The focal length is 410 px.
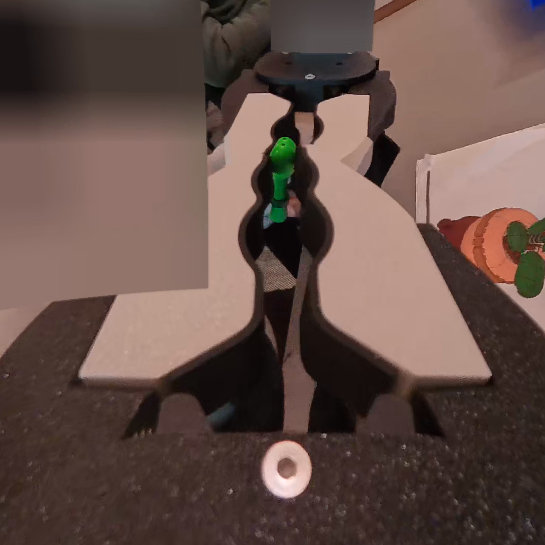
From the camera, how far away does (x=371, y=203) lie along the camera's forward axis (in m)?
0.10

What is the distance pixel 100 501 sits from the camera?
0.05 metres

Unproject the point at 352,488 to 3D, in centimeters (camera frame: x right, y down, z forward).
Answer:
(1.0, 2.4, 5.4)

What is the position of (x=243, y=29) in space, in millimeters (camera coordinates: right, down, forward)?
(-66, -558, 833)

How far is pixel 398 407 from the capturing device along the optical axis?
6.4cm

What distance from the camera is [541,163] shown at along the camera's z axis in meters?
0.25

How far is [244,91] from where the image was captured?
0.22 m

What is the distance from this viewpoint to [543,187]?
0.24 m

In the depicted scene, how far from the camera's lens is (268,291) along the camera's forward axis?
404 millimetres

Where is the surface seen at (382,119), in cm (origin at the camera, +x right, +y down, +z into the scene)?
(5.4, -7.6, 18.5)

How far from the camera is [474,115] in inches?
12.05

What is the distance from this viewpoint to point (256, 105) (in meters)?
0.20
